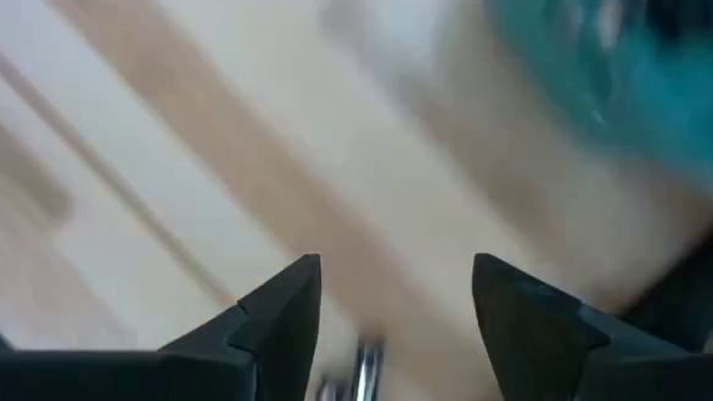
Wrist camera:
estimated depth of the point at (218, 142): 21.0 cm
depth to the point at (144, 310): 21.7 cm
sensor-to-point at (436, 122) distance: 20.1 cm
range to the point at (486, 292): 9.3 cm
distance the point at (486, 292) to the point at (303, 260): 4.5 cm
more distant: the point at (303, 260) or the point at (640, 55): the point at (640, 55)
